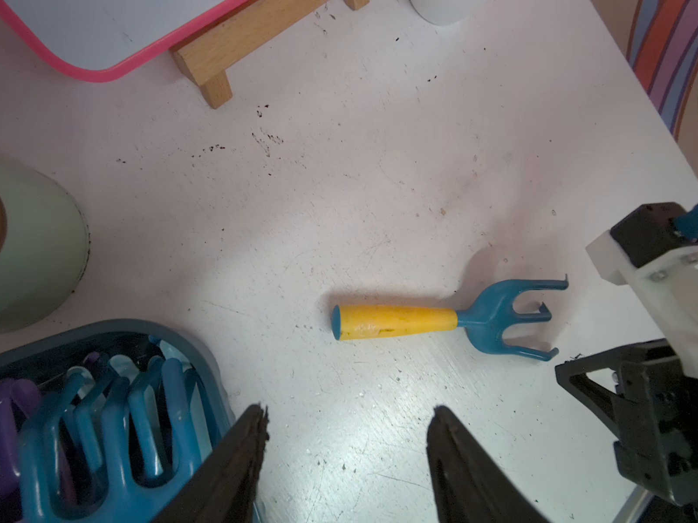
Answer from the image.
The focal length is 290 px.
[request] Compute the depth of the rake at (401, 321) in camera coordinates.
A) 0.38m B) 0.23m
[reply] B
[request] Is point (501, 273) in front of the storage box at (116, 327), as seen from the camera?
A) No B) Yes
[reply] A
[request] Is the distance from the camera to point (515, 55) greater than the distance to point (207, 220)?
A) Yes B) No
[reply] A
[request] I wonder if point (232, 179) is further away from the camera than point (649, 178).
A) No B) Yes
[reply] A
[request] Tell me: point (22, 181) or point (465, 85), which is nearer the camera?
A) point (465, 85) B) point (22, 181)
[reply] B
